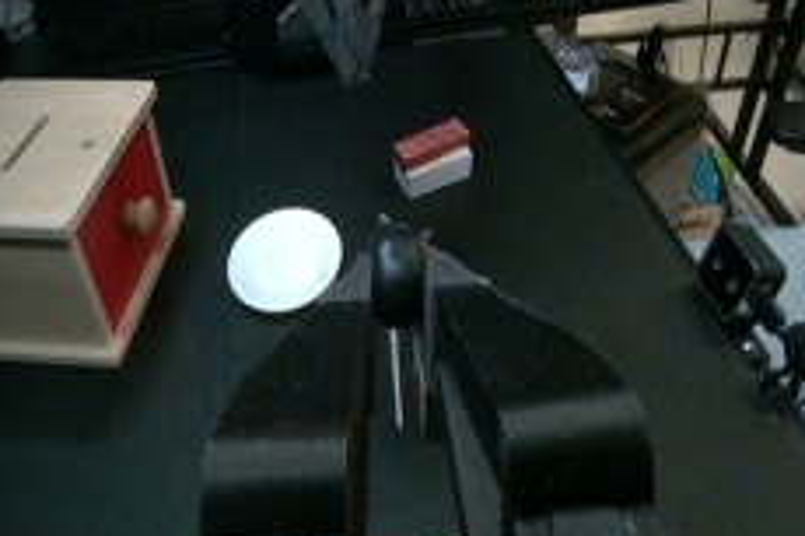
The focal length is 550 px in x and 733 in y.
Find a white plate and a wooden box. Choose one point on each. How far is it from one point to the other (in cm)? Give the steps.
White plate: at (288, 257), depth ~ 48.0 cm
Wooden box: at (61, 222), depth ~ 35.4 cm
Offset in the image plane ~ 13.2 cm
Depth offset = 48.0 - 35.4 = 12.6 cm
Distance = sqrt(offset in the image plane**2 + depth offset**2) = sqrt(13.2**2 + 12.6**2) = 18.2 cm
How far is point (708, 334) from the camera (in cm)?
42.0
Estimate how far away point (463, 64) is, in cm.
69.6
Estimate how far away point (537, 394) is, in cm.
7.7
